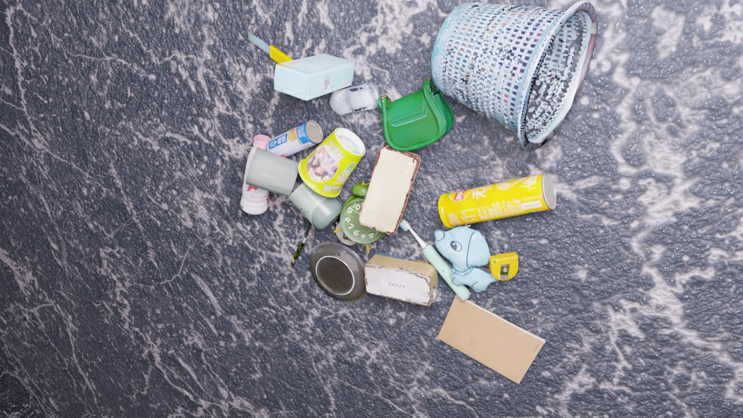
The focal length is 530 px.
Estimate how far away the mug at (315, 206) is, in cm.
124.2
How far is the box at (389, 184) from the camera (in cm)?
108.3
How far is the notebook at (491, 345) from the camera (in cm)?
120.6
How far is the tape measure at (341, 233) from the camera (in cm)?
124.9
